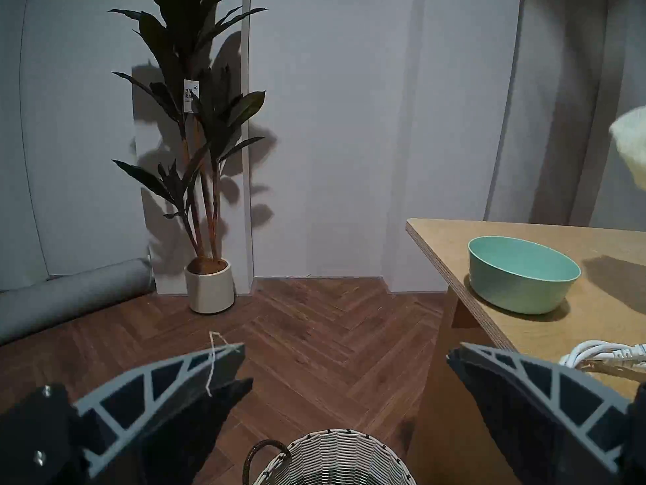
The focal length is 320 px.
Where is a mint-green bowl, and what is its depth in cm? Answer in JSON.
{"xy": [510, 286], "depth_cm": 30.0}
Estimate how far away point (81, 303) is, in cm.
135.6
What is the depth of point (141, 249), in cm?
172.2
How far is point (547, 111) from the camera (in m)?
1.797
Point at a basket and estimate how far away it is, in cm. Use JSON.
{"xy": [336, 480], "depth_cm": 65.0}
